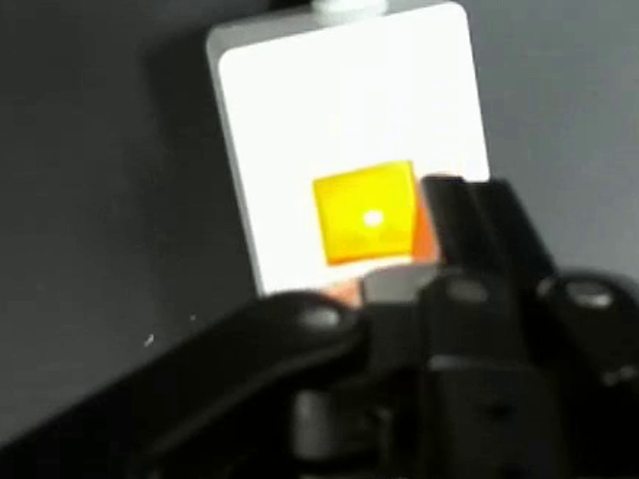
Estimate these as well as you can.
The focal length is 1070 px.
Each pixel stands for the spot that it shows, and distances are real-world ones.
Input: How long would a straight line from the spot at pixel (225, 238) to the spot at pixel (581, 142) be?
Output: 88 millimeters
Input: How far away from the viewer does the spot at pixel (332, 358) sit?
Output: 117 millimeters
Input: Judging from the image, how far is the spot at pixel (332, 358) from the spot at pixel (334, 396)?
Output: 6 millimeters
